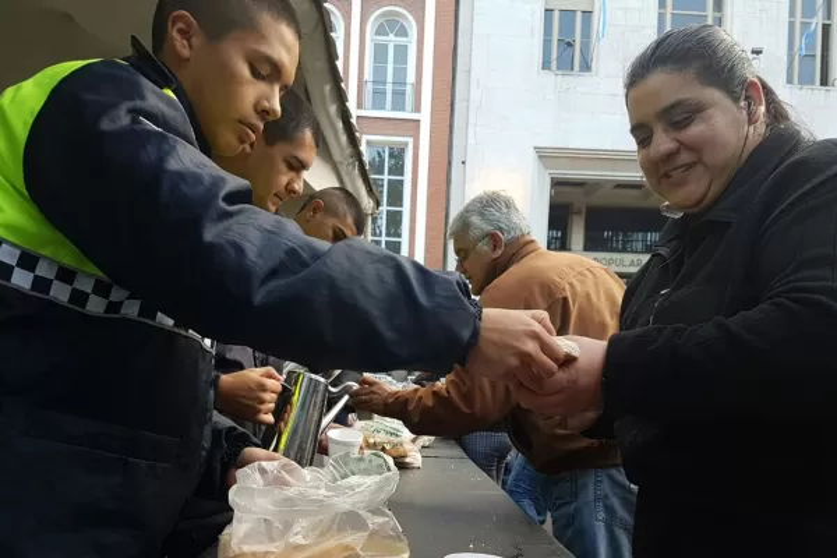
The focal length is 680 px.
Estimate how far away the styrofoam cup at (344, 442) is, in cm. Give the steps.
Edge pixels: (327, 441), (363, 441)
Physical span: about 11.6 cm
Apparent span = 363 - 327 = 36 px
Distance from the camera = focal length * physical span / apparent span = 680 * 11.6 / 36 = 219.1 cm
